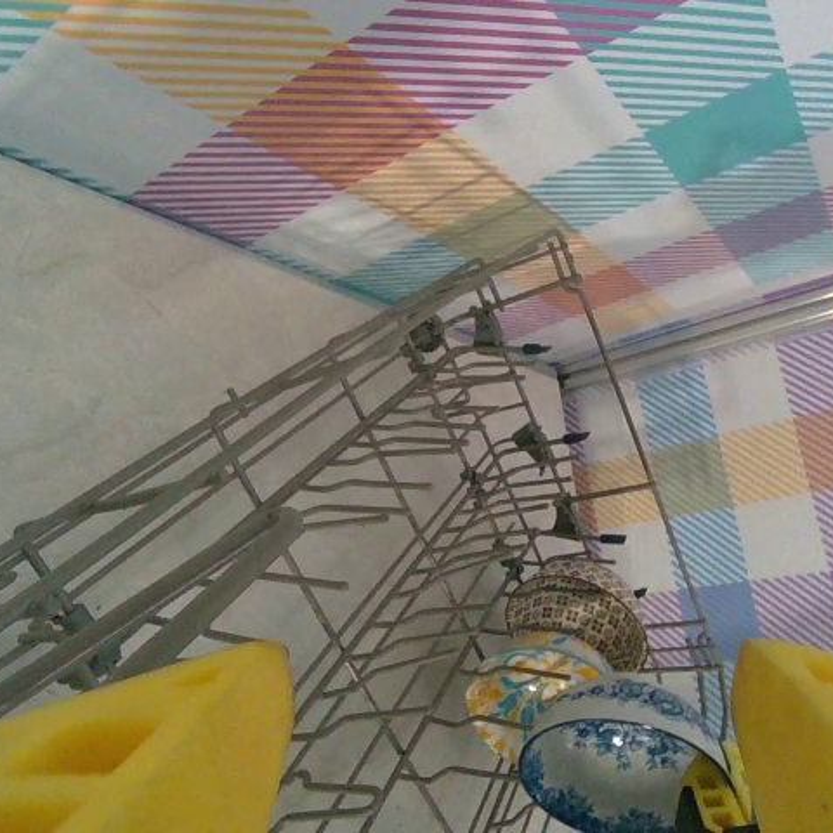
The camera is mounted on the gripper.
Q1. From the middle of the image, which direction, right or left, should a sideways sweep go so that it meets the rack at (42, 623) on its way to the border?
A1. left

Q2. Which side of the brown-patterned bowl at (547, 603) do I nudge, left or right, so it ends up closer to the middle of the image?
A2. right

